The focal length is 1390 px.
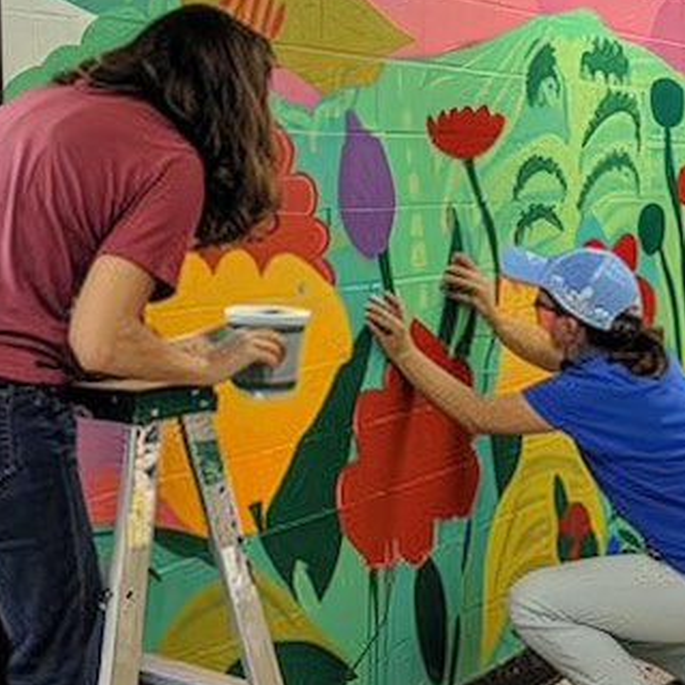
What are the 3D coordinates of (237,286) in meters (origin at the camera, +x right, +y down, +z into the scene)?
(-0.20, -0.10, 2.59)

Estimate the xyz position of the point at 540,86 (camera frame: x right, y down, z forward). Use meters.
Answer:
(0.51, -0.66, 3.51)

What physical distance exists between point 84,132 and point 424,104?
1.42 meters

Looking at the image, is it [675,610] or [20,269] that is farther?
[675,610]

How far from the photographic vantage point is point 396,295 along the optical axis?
3.04 metres

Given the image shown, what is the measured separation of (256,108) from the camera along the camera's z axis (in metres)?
1.92

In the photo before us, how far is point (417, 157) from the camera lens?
3.07 metres

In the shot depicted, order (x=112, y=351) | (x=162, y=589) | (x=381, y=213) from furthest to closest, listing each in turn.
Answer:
(x=381, y=213) > (x=162, y=589) > (x=112, y=351)

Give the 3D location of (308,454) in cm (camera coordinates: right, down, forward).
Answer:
(-7, 22, 283)

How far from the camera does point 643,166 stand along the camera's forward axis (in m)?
4.05

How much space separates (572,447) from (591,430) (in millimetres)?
906

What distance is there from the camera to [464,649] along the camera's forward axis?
3.39m

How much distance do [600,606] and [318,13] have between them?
1360mm

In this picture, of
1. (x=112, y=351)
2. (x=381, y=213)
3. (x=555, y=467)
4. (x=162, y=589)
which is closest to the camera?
(x=112, y=351)

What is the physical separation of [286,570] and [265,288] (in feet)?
1.86

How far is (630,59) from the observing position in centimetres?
395

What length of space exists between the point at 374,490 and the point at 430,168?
0.73 meters

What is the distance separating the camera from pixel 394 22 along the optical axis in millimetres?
2963

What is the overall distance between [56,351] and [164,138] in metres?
0.31

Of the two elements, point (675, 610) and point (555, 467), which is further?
point (555, 467)

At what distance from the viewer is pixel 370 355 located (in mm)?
2976

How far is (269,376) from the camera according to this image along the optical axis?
208 cm
